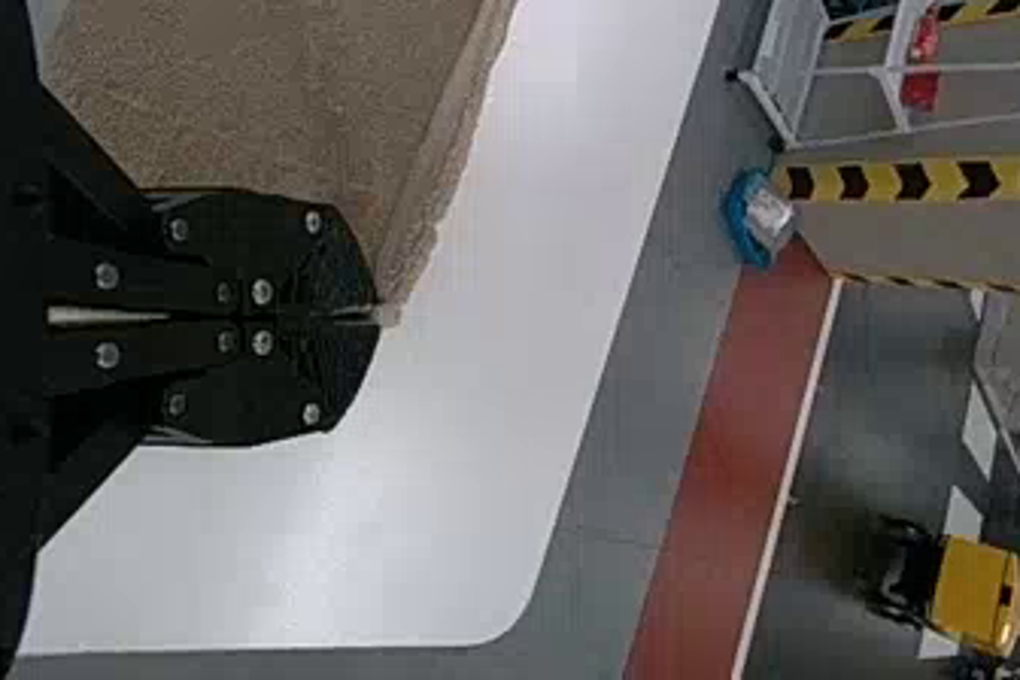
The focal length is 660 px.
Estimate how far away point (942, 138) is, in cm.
203.0
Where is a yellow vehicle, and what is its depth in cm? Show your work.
Position in the image: (948, 590)
Edges: (936, 629), (961, 542)
Size in the image = sqrt((961 - 936)^2 + (629 - 542)^2) = 91 px
Real size: about 52.6 cm
Depth = focal length * real size / size in the image = 660 * 52.6 / 91 = 381.5 cm
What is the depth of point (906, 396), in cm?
419.4
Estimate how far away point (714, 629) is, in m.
2.458
